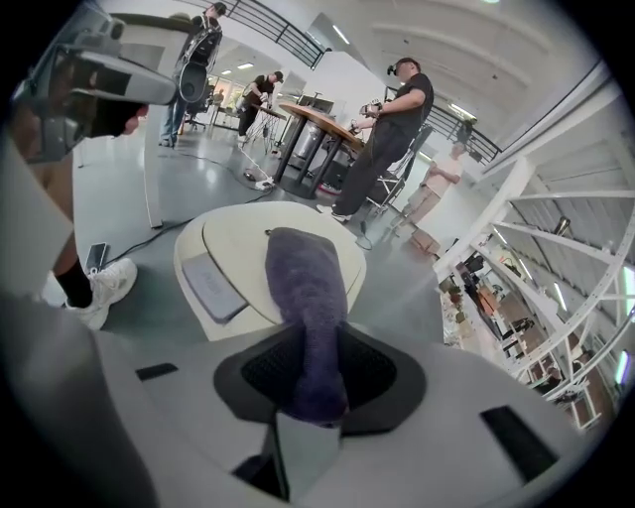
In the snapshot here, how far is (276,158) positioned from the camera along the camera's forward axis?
2.44m

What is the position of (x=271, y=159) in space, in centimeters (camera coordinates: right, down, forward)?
(-79.4, -151.3, 224.2)

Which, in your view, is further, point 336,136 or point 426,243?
point 426,243

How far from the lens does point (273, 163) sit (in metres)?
2.10

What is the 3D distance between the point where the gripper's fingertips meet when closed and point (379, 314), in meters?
0.86

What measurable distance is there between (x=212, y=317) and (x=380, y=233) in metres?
2.10

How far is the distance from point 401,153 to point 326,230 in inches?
47.37

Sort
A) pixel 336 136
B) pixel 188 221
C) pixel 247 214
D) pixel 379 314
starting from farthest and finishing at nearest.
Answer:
pixel 336 136, pixel 379 314, pixel 188 221, pixel 247 214

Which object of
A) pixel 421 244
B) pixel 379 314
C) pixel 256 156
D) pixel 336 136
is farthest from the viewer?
pixel 421 244

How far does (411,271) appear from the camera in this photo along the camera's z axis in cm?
155.6

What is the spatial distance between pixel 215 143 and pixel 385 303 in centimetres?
297.9

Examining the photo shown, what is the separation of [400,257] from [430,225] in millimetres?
4122

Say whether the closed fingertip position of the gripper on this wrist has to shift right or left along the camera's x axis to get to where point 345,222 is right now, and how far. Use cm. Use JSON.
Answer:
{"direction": "right", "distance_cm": 30.5}

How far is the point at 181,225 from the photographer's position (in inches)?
21.90

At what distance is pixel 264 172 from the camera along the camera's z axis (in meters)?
1.61

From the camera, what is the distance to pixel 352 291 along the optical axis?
195 mm

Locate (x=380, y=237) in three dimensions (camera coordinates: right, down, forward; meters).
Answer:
(0.791, -0.146, 1.829)

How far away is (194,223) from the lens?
0.14 meters

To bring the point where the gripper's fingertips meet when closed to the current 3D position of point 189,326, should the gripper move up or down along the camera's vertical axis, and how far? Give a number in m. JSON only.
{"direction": "down", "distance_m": 0.179}

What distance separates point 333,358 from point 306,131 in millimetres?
2884

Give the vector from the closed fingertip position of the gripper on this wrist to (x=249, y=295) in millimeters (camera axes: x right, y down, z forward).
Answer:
(-49, -15, 7)

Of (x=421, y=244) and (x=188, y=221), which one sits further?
(x=421, y=244)

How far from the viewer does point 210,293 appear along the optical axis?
0.10m

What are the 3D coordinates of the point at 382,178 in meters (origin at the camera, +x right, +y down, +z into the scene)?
(1.089, -1.210, 2.302)

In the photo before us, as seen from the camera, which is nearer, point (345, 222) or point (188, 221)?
point (188, 221)

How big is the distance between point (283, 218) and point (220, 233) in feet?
0.33

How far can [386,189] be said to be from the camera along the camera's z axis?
2316mm
